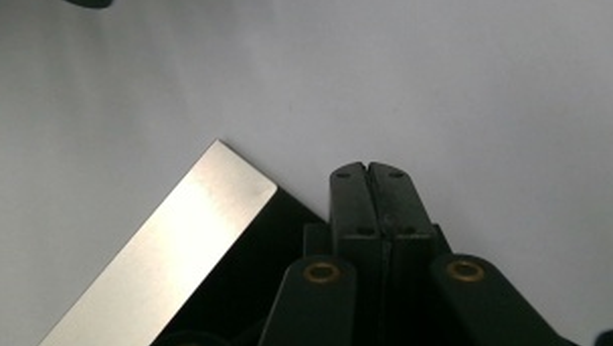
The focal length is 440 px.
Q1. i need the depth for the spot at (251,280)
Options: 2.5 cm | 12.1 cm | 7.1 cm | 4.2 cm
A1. 12.1 cm

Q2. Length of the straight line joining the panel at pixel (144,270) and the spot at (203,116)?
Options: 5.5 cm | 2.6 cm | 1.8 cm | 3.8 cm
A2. 5.5 cm

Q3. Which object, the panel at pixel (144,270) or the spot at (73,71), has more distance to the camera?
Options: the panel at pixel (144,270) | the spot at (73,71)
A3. the spot at (73,71)

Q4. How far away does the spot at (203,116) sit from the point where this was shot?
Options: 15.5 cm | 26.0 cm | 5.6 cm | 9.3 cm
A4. 15.5 cm

